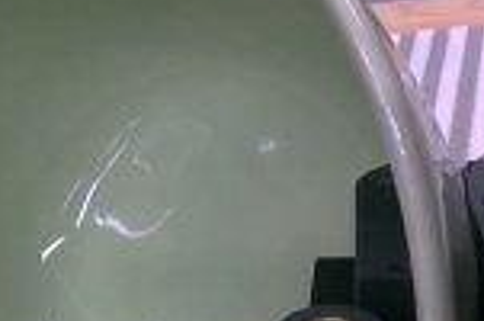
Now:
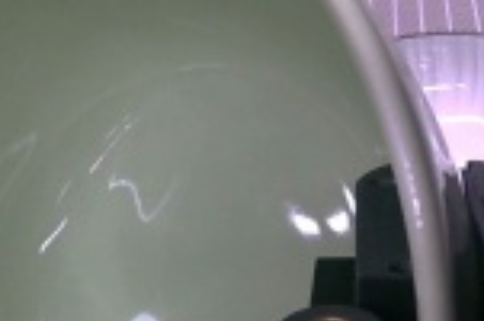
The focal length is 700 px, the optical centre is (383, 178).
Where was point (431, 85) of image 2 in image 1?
out of view
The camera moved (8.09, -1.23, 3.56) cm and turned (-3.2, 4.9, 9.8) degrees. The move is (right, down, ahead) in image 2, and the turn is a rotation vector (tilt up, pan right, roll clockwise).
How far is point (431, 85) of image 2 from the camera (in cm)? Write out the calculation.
Same point in image 1: out of view, so can't triangulate
Depth by eye ≈ 26.5 cm
